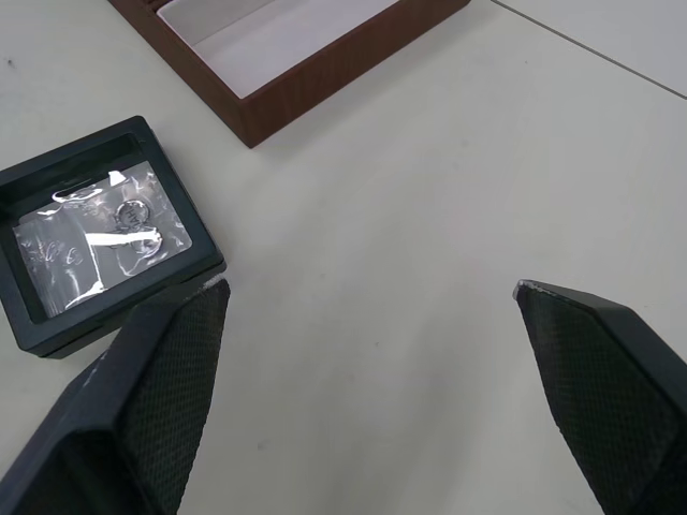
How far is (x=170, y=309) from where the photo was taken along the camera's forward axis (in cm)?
7.2

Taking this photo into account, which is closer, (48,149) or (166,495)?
(166,495)

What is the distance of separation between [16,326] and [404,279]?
133mm

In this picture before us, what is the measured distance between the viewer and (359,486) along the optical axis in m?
0.134

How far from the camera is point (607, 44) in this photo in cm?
22.1

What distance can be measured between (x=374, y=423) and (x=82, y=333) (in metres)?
0.104

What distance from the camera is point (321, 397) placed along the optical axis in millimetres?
144

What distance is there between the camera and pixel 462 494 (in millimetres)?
134

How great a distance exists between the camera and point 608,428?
2.71 inches

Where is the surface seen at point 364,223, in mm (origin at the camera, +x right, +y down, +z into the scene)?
(9, -14, 172)

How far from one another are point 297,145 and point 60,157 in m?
0.093

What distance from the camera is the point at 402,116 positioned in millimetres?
195

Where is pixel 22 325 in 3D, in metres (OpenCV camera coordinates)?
(-0.103, 0.022, 0.134)

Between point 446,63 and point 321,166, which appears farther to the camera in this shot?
point 446,63

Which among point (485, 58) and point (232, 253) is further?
point (485, 58)

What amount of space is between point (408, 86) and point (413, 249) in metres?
0.086

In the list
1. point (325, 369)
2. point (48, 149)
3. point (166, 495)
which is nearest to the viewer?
point (166, 495)

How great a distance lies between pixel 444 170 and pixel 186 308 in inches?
5.54

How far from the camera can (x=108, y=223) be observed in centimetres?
16.5

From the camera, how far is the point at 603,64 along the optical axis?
21.6cm

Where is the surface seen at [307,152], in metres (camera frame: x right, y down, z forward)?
(-0.015, -0.046, 0.184)

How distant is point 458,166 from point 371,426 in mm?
115

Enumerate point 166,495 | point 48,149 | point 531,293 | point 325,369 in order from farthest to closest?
point 48,149 → point 325,369 → point 531,293 → point 166,495
